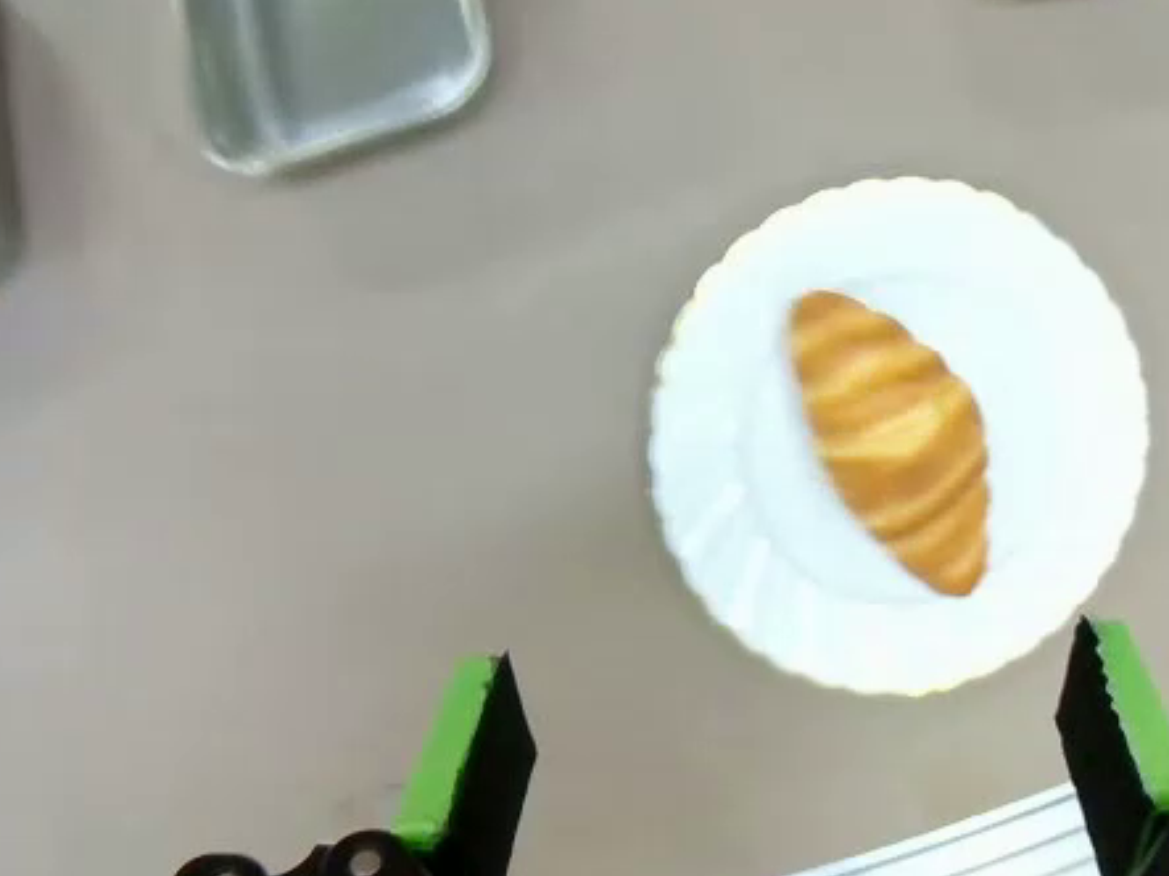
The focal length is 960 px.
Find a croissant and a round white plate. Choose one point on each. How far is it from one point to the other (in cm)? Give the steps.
Croissant: pixel (895, 420), depth ≈ 38.0 cm
Round white plate: pixel (948, 259), depth ≈ 40.5 cm
Gap across the image ≈ 7.5 cm
Depth gap = 40.5 - 38.0 = 2.5 cm
Distance = √(gap across the image² + depth gap²) = √(7.5² + 2.5²) = 7.9 cm
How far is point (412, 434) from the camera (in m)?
0.41
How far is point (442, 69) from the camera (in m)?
0.39
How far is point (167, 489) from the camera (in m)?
0.40
